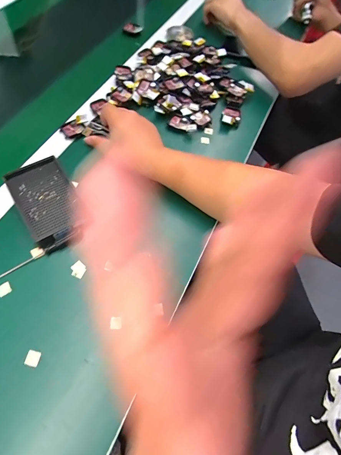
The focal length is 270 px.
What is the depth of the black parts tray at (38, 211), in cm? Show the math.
Edges: (27, 165), (67, 244)
Physical size ≈ 13.9 cm
Apparent size = sqrt((67 - 27)^2 + (244 - 165)^2) = 89 px
Depth = focal length * physical size / apparent size = 270 * 13.9 / 89 = 42.2 cm
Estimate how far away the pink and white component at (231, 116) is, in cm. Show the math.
Edges: (221, 116), (241, 116)
Physical size ≈ 4.0 cm
Apparent size = 241 - 221 = 20 px
Depth = focal length * physical size / apparent size = 270 * 4.0 / 20 = 54.0 cm
